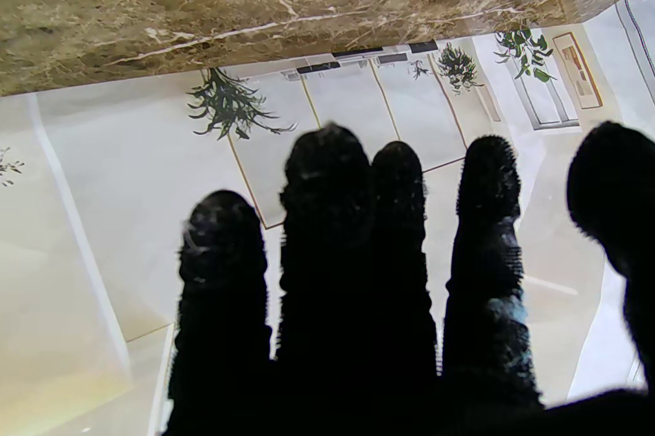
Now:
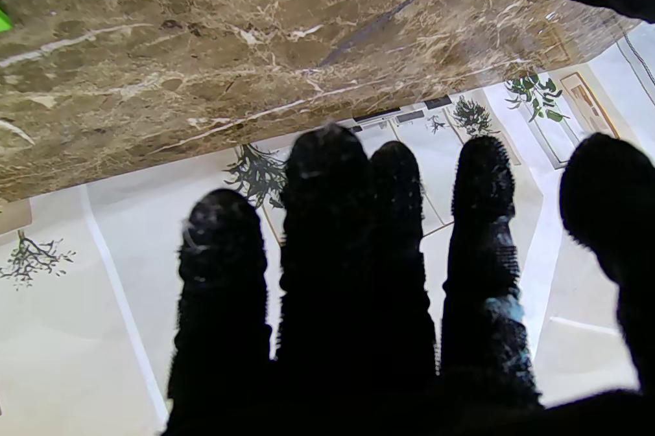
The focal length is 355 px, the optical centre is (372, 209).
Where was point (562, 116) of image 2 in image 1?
[549, 77]
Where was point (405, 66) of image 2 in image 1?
out of view
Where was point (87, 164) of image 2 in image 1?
[34, 69]
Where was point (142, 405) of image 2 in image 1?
[94, 321]
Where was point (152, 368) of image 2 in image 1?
[105, 286]
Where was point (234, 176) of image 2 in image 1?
[199, 100]
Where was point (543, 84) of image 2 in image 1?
[534, 41]
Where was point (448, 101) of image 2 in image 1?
[434, 47]
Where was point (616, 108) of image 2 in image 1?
[604, 75]
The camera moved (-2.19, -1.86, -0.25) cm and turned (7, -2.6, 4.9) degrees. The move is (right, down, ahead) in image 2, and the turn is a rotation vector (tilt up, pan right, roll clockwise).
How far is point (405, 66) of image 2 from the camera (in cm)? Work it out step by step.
Same point in image 1: out of view, so can't triangulate
Depth ≈ 44.6 cm
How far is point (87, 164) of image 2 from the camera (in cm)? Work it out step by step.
Same point in image 1: (34, 69)
Lens distortion: too large to triangulate
Depth ≈ 37.0 cm
